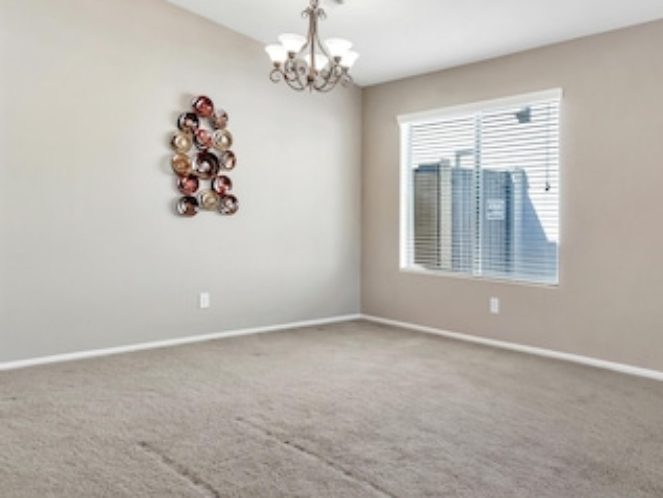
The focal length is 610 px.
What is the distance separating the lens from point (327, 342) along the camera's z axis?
5272 millimetres

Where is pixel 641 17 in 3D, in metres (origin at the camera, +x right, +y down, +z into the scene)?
(2.09, -1.56, 3.84)

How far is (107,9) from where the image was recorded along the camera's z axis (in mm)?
4801

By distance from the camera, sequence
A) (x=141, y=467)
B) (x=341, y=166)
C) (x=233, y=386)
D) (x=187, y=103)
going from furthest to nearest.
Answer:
(x=341, y=166)
(x=187, y=103)
(x=233, y=386)
(x=141, y=467)

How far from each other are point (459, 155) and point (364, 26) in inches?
57.5

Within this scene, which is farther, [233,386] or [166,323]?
[166,323]

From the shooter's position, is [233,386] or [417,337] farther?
[417,337]

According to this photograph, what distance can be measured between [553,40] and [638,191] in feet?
4.39

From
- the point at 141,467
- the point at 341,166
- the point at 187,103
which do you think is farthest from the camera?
the point at 341,166

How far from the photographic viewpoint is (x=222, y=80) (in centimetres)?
537

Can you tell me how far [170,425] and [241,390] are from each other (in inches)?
26.4

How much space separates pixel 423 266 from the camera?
19.3ft

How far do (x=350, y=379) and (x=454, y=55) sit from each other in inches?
112

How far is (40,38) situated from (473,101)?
11.0 feet

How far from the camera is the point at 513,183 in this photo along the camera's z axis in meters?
4.94

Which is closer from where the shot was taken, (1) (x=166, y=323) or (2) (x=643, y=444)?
(2) (x=643, y=444)

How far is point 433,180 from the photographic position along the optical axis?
225 inches

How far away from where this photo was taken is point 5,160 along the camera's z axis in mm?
4445

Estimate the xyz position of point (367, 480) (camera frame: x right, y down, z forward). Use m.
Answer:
(0.16, 0.96, 2.56)

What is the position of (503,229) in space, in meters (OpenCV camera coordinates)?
(1.48, -0.17, 5.07)

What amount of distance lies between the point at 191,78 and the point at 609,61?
333 cm

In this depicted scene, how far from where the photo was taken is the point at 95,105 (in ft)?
15.7

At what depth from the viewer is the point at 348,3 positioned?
14.5ft
